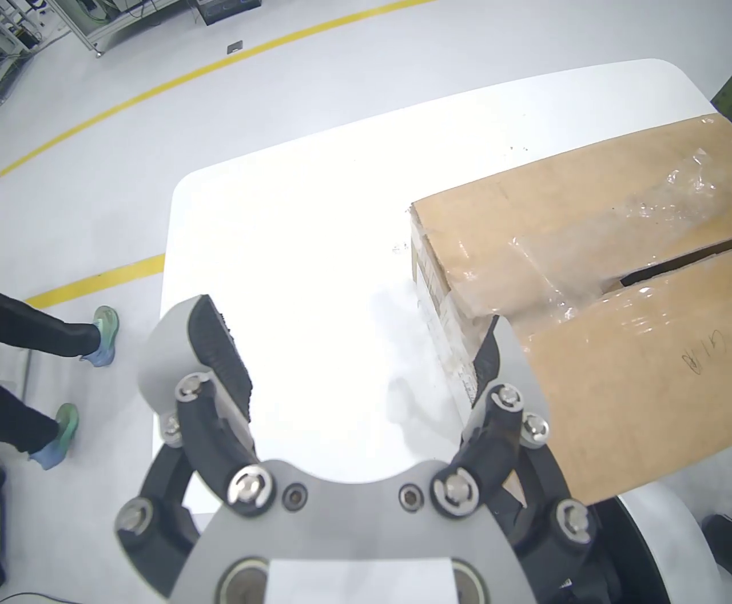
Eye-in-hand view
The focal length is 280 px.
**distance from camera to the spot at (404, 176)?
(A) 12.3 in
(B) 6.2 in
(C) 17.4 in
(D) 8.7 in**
C

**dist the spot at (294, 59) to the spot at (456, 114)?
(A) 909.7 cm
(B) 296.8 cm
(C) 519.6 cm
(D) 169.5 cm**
D

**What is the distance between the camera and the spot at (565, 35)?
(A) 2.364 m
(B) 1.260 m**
B

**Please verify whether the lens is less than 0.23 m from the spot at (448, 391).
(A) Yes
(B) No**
B

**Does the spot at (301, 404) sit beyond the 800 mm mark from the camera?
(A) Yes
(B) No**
B

